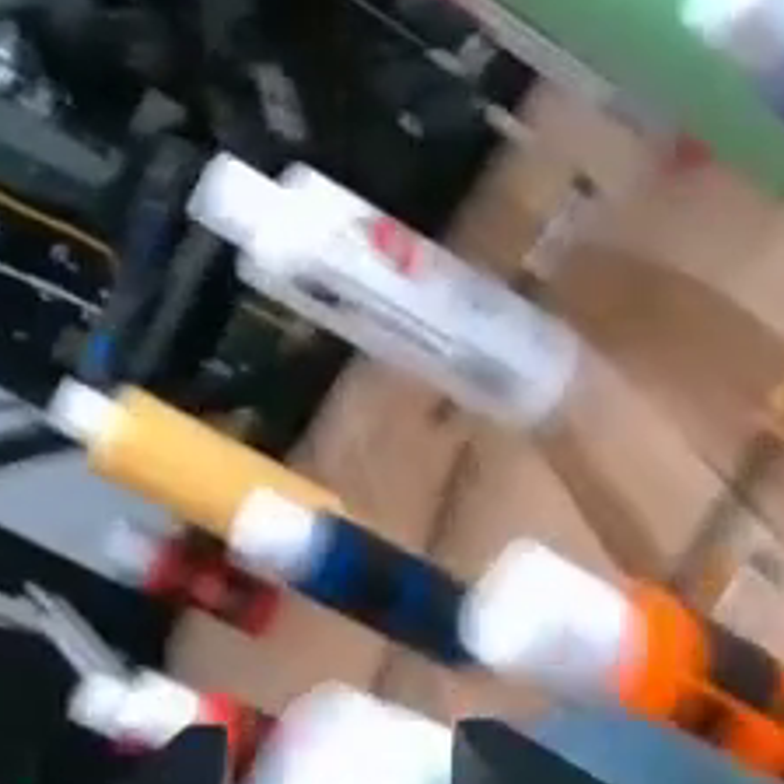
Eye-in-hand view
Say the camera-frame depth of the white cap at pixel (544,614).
0.218 m

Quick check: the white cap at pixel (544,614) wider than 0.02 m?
yes

